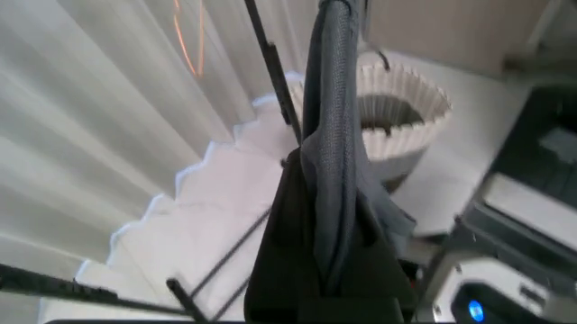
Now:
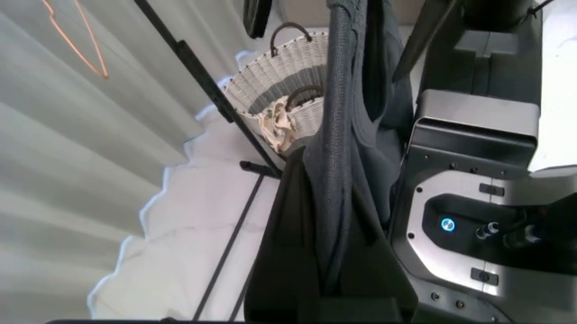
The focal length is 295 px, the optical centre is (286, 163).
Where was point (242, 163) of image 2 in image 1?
[282, 161]
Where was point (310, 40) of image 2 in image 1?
[388, 70]
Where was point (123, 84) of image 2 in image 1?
[200, 57]
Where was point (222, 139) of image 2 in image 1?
[270, 132]
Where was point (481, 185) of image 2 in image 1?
[522, 287]
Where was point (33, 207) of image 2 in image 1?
[95, 145]
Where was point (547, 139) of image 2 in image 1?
out of view
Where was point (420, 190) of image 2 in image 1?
[459, 270]
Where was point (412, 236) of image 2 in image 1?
[438, 310]
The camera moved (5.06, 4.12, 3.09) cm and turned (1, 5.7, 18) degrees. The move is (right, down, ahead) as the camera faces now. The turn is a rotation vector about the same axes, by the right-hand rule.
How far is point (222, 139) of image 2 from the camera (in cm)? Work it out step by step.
Same point in image 1: (270, 132)
Lens distortion: small
With the camera's turn undone = (270, 132) rotated by (-1, -5.7, -18) degrees = (233, 148)
Parallax in x = 233 - 222 = 11 px
Pixels from centre = 233 - 286 = -53 px
Depth = (focal length * move right - pixels from centre * move ahead) / parallax = (295 * 5.06 - (-53) * 3.09) / 11 = (1492.7 - (-163.77)) / 11 = 1656.47 / 11 = 150.6 cm
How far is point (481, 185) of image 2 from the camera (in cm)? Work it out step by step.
Same point in image 1: (522, 287)
Lens distortion: small
With the camera's turn undone = (522, 287) rotated by (-1, -5.7, -18) degrees = (503, 214)
Parallax in y = 214 - 185 = 29 px
Pixels from centre = 214 - 163 = 51 px
Depth = (focal length * move down - pixels from centre * move ahead) / parallax = (295 * 4.12 - 51 * 3.09) / 29 = (1215.4 - 157.59) / 29 = 1057.81 / 29 = 36.5 cm
